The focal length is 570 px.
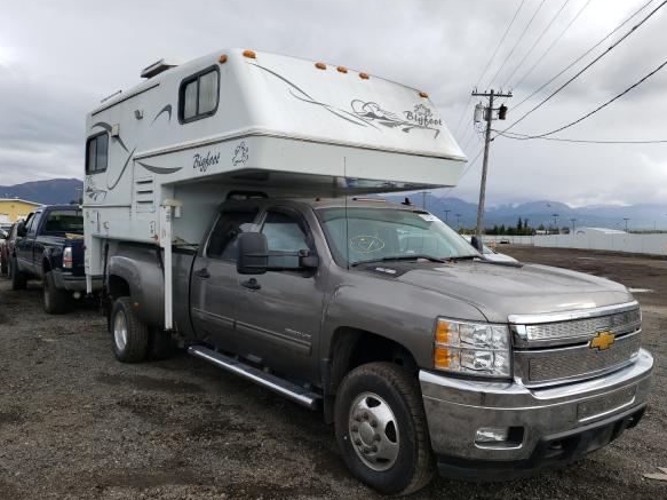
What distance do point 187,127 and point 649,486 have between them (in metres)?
4.75

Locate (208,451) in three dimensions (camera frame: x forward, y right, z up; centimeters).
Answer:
(418, -91, -146)

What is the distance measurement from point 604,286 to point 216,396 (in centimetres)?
355

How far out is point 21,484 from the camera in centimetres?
363

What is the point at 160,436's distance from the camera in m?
4.44

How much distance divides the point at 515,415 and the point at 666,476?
1.71m

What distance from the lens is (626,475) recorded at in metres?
3.89

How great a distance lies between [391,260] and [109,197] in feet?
14.6

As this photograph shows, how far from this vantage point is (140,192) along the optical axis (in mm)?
6343

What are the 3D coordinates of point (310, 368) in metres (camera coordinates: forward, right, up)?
(4.14, -0.16, -0.86)

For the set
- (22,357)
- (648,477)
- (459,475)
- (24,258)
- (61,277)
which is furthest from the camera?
(24,258)

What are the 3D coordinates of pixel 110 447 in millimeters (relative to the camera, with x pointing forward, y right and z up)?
(4203, -1634, -1450)

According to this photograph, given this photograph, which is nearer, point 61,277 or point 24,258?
point 61,277

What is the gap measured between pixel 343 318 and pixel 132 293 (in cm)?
352

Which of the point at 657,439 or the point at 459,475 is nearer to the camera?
the point at 459,475

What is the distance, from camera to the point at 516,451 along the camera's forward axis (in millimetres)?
3028

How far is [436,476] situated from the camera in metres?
3.72

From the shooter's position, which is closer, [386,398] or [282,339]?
[386,398]

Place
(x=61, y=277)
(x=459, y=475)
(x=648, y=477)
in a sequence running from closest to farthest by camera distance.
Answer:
(x=459, y=475), (x=648, y=477), (x=61, y=277)

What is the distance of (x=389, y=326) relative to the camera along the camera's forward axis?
344 cm

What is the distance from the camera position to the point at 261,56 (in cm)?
492

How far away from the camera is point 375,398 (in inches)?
138

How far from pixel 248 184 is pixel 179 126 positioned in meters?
0.89
